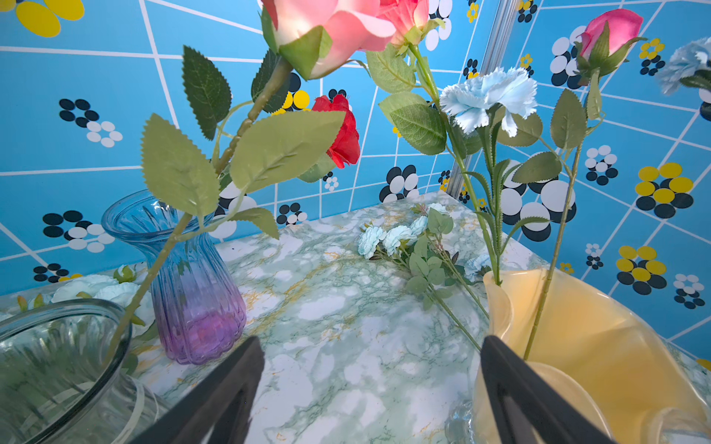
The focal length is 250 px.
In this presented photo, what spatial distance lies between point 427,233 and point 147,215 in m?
0.514

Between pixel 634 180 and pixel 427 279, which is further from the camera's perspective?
pixel 634 180

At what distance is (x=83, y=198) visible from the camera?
1.312 ft

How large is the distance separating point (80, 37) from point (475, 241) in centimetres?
80.7

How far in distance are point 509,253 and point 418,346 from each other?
0.381m

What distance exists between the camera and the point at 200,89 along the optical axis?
0.115m

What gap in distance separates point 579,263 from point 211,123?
82.2cm

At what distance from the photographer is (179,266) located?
293 mm

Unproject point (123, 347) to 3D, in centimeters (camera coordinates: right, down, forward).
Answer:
(-16.9, 9.0, 17.2)

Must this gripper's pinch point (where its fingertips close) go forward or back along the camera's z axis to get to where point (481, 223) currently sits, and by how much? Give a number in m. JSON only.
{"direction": "forward", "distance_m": 0.141}

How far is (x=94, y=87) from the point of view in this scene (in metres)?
0.351

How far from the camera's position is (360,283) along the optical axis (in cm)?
50.8

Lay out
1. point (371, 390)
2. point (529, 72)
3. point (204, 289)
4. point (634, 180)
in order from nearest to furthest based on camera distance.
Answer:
point (204, 289) < point (371, 390) < point (634, 180) < point (529, 72)

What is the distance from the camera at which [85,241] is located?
0.425m

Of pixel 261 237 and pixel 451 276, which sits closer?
pixel 451 276

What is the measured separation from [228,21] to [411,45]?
33.7 centimetres

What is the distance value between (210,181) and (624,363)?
344 mm

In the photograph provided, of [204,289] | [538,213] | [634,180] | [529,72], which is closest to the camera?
[204,289]

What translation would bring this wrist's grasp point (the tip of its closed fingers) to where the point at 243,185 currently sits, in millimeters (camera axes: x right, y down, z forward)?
(-73, -63, 51)

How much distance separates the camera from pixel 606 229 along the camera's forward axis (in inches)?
22.92

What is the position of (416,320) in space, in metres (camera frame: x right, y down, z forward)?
(0.090, 0.191, 0.455)

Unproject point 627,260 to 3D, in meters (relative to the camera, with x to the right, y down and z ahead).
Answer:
(0.587, 0.111, 0.561)

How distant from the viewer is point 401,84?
0.751ft

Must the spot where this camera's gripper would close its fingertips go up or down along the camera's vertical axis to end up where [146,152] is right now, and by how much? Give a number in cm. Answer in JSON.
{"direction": "up", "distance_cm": 7.4}

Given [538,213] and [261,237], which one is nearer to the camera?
[261,237]

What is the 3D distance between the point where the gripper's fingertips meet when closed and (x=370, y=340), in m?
0.354

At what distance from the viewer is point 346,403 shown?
0.336m
